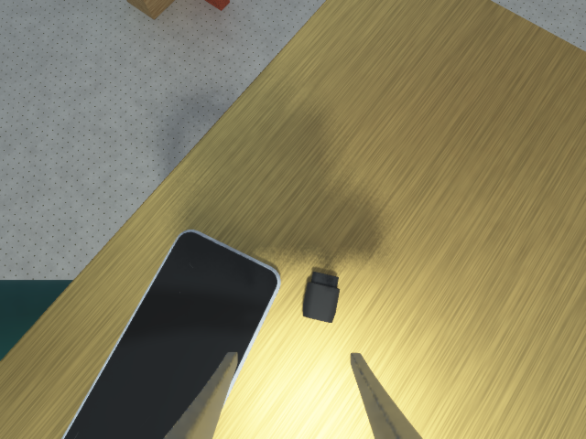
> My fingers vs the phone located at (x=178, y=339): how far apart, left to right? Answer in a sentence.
Centering the tool tip on the phone located at (x=178, y=339) calls for a sideways translation of 71 mm to the left.
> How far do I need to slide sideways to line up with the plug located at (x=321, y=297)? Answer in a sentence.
The arm's lateral step to align the jaws with the plug located at (x=321, y=297) is 17 mm to the right.
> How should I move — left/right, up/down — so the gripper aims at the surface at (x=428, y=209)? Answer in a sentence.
Centering the claw on the surface at (x=428, y=209) means moving it 95 mm to the right and 61 mm up.
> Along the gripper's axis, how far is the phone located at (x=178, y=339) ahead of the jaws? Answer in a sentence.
The phone located at (x=178, y=339) lies ahead of the gripper tips, along the gripper axis, by 61 mm.
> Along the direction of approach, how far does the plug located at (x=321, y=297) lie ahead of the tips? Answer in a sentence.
Projected onto the approach axis, the distance from the fingertips to the plug located at (x=321, y=297) comes to 63 mm.
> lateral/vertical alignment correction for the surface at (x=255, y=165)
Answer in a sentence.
To point right at the surface at (x=255, y=165), I need to shift 28 mm to the left and 93 mm up.
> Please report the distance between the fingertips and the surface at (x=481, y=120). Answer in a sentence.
The distance from the fingertips to the surface at (x=481, y=120) is 216 mm.
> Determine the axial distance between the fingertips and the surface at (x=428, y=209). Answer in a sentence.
Ignoring sideways offset, the surface at (x=428, y=209) is ahead of the fingertips along the gripper's axis by 87 mm.
